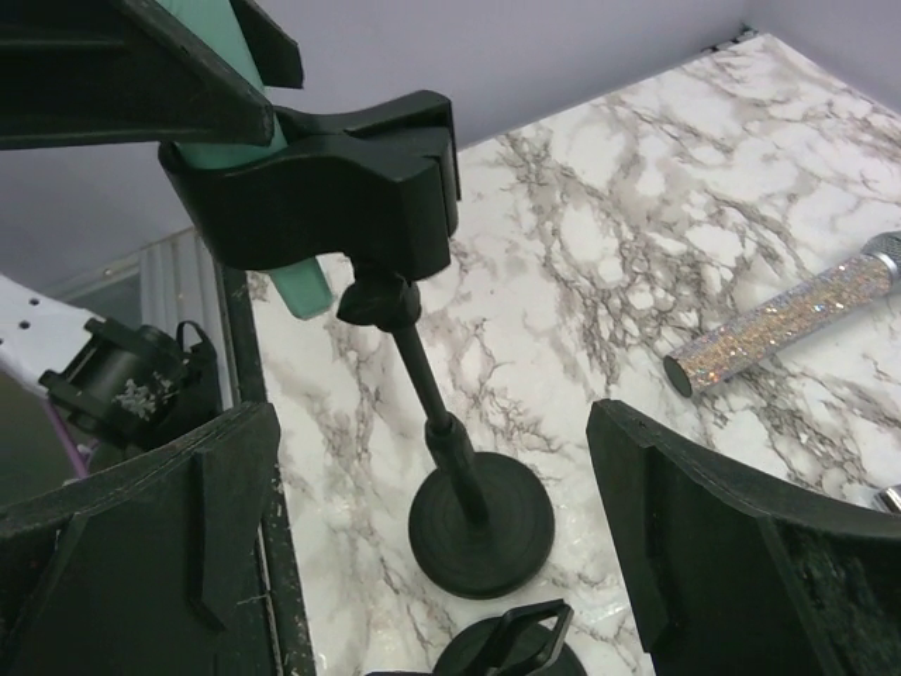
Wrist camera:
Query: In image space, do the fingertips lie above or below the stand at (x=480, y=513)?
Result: The fingertips appear above the stand at (x=480, y=513) in the camera image.
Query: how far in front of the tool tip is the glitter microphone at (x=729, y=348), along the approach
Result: Around 0.189 m to go.
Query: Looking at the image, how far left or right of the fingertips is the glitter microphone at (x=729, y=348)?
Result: Looks like 0.222 m to the right.
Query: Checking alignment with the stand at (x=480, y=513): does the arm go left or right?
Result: Going by the photo, right.
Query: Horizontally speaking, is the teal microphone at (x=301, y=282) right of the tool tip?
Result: No.
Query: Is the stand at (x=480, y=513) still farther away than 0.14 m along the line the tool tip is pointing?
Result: No.
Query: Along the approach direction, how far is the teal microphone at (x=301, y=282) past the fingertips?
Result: Estimated 0.071 m.
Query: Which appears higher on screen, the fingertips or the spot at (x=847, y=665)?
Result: In the photo, the fingertips appear higher than the spot at (x=847, y=665).
